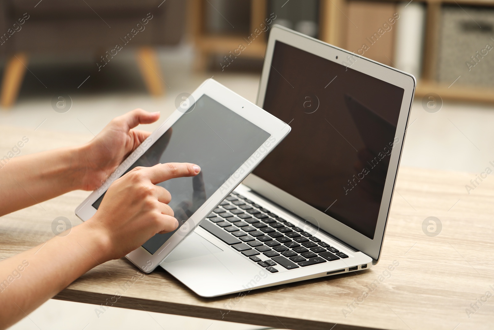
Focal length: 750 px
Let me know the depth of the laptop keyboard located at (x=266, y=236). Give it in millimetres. about 859 millimetres
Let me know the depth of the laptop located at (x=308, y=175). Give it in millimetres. about 911 millimetres
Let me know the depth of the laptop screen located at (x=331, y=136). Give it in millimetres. about 878 millimetres
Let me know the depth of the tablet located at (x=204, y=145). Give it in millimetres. about 866 millimetres
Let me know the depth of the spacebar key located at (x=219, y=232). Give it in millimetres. about 869 millimetres
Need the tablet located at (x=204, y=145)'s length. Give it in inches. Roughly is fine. about 9 inches
